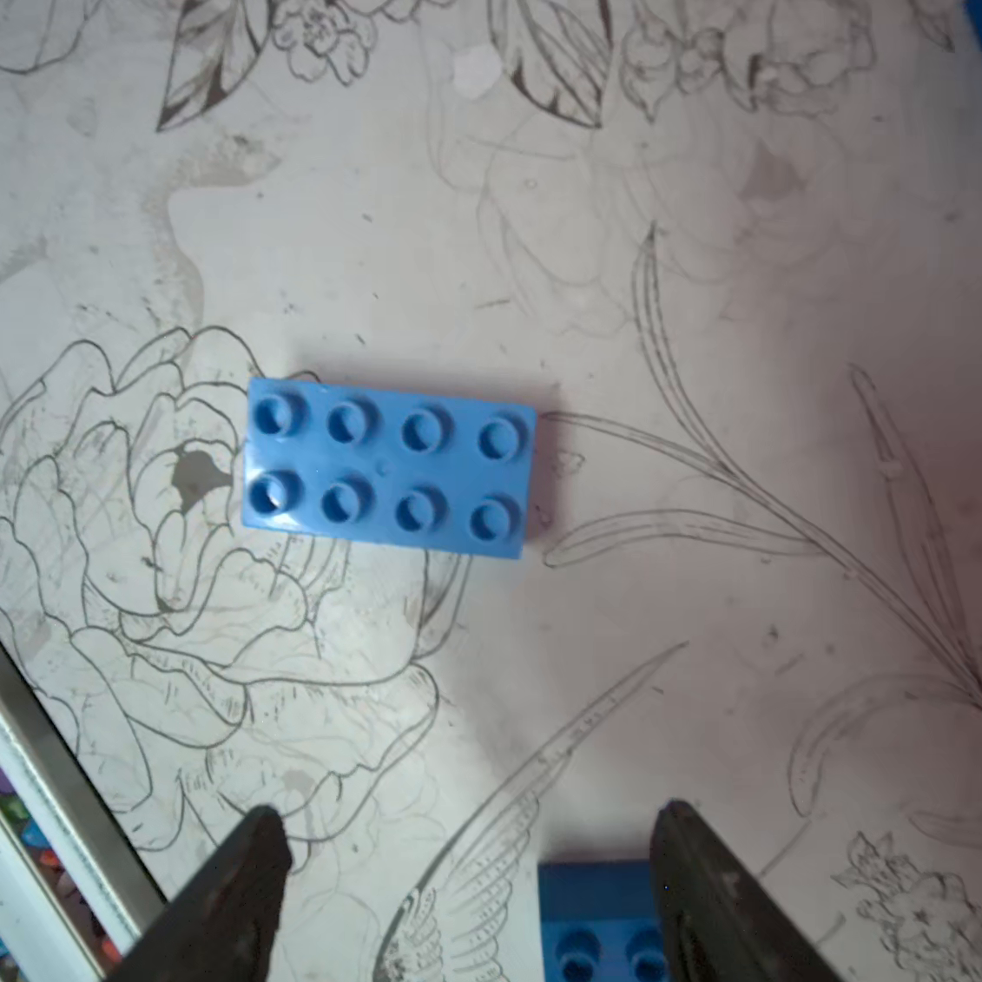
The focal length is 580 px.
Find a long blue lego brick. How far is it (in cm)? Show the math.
Location: (389, 465)
Edges: (243, 451), (529, 484)
Apparent size = sqrt((529 - 243)**2 + (484 - 451)**2) = 288 px
True size ~ 6.3 cm
Distance from the camera = focal length * true size / apparent size = 580 * 6.3 / 288 = 12.7 cm
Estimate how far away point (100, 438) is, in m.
0.152
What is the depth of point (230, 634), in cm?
15.5
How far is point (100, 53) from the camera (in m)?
0.142
